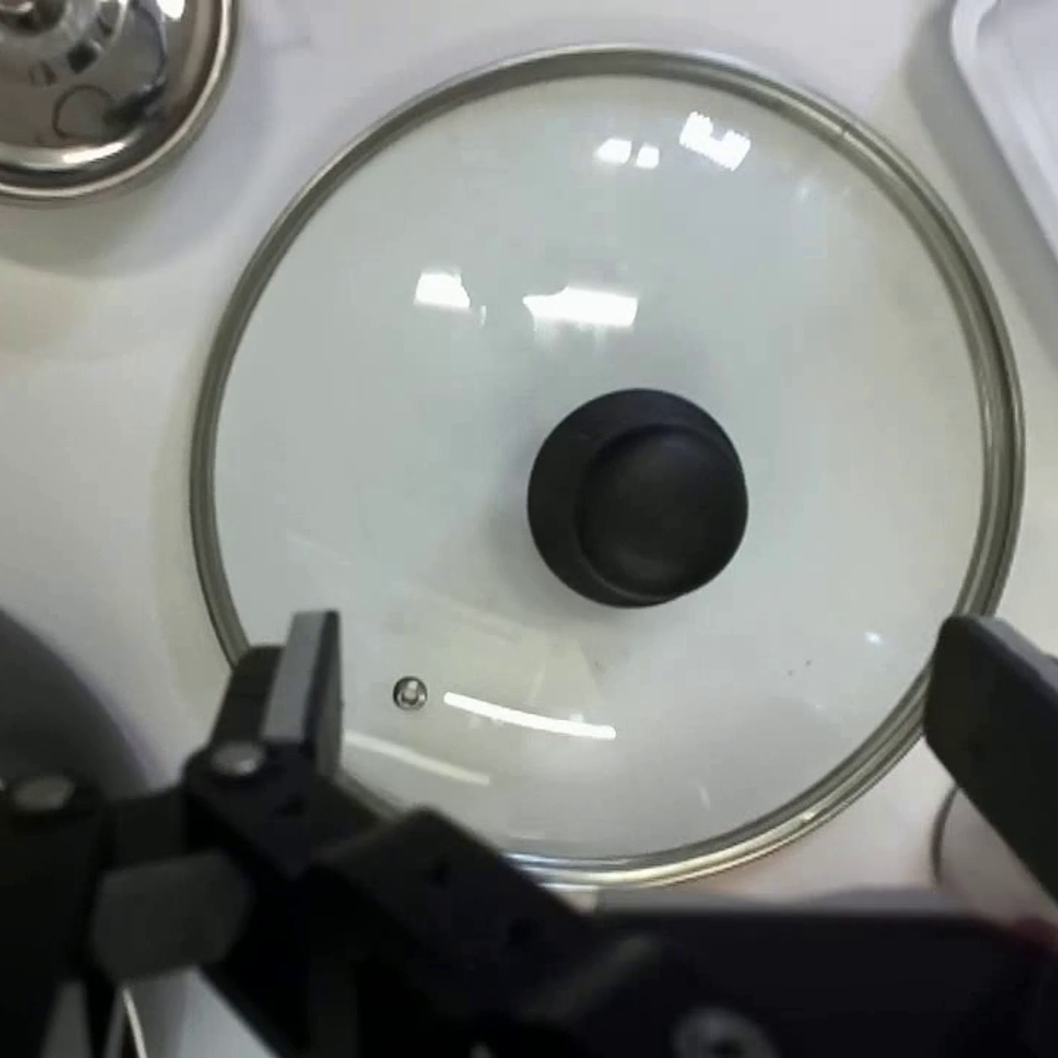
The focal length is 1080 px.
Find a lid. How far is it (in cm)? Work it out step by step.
Position in the image: (397, 469)
Edge pixels: (402, 801), (822, 102)
Size in pixels = sqrt((822 - 402)**2 + (801 - 102)**2) = 815 px
Physical size ~ 24.9 cm
Depth = focal length * physical size / size in pixels = 1080 * 24.9 / 815 = 33.0 cm
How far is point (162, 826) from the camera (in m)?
0.11
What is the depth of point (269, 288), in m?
0.32
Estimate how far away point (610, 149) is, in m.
0.32
